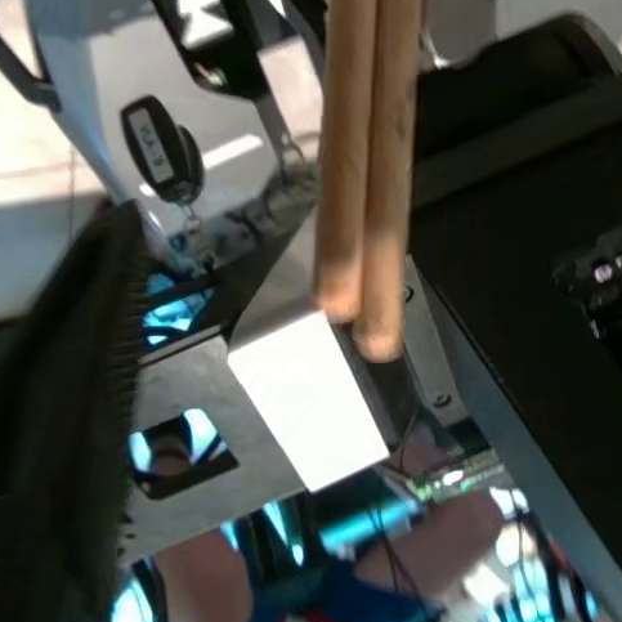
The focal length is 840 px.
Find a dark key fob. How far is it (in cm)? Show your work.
Location: (160, 142)
Edge pixels: (134, 101), (193, 200)
Size in pixels = √((193 - 134)² + (200 - 101)²) = 115 px
Physical size ≈ 6.0 cm
Distance = focal length · physical size / size in pixels = 840 · 6.0 / 115 = 43.8 cm
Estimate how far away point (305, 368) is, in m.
0.405
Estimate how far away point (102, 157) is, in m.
0.752
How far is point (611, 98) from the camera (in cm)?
41.0
